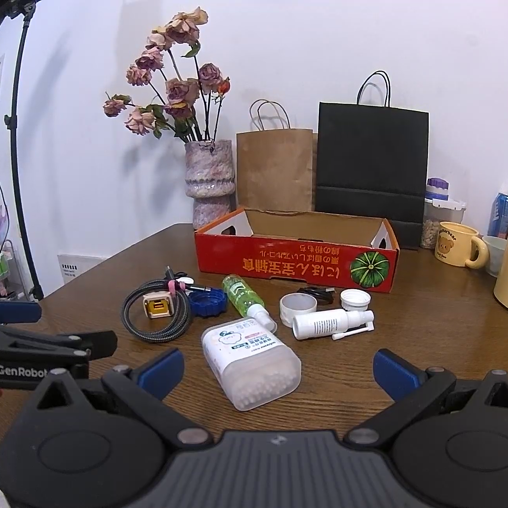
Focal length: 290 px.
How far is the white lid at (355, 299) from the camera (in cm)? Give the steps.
Physical size ≈ 4.3 cm
Endpoints: (340, 300), (371, 299)
Size in the image = √((371 - 340)² + (300 - 299)²) = 31 px
Depth = focal length × physical size / size in the image = 290 × 4.3 / 31 = 40.2 cm
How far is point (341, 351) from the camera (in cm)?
30.9
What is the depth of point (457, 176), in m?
0.645
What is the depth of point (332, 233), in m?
0.650
